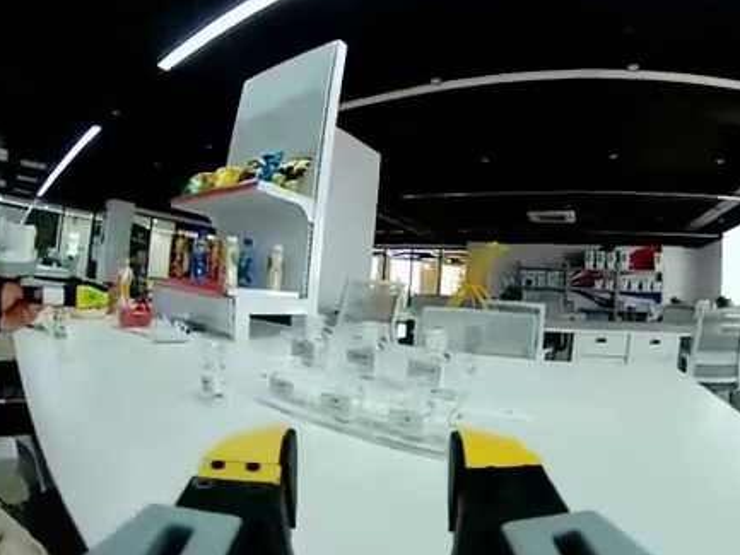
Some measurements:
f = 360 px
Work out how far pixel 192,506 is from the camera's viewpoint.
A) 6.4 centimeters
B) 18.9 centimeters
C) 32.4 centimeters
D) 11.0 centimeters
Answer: A) 6.4 centimeters
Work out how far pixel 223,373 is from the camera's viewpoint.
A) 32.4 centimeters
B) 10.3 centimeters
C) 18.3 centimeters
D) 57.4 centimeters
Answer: D) 57.4 centimeters
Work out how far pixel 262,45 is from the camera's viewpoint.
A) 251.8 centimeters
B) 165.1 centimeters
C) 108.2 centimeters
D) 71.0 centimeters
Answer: A) 251.8 centimeters
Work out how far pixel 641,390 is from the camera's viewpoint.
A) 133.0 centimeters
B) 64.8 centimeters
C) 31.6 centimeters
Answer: B) 64.8 centimeters
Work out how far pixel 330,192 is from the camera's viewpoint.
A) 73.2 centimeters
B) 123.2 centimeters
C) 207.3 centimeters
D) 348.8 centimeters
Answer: D) 348.8 centimeters
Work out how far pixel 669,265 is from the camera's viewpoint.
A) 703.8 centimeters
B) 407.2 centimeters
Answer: B) 407.2 centimeters
